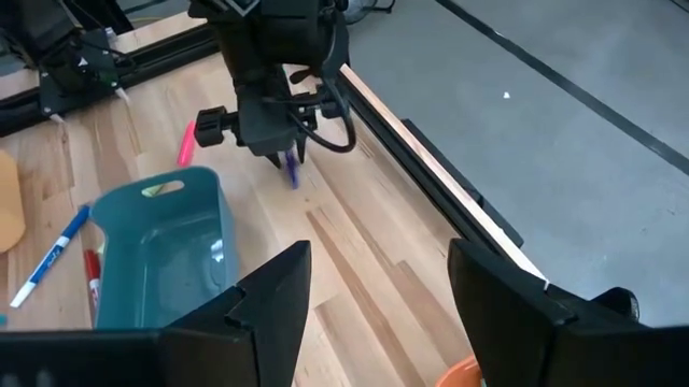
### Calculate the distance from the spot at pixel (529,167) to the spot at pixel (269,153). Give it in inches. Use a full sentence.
A straight line from the spot at pixel (529,167) to the spot at pixel (269,153) would be 54.7 inches long.

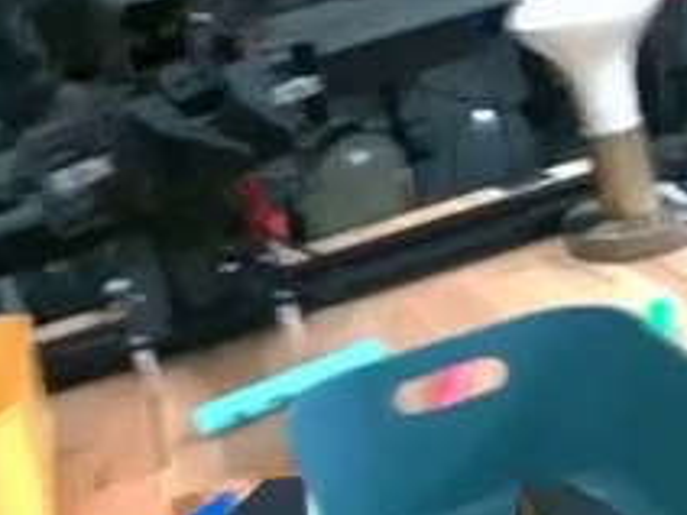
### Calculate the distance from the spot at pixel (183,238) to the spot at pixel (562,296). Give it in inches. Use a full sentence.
A straight line from the spot at pixel (183,238) to the spot at pixel (562,296) would be 10.3 inches long.

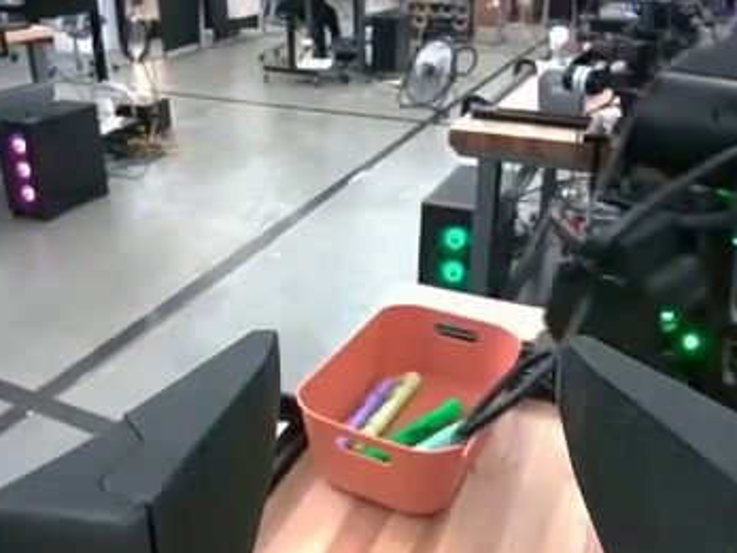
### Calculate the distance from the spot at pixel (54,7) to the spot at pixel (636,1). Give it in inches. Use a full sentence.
A straight line from the spot at pixel (54,7) to the spot at pixel (636,1) would be 145.7 inches long.

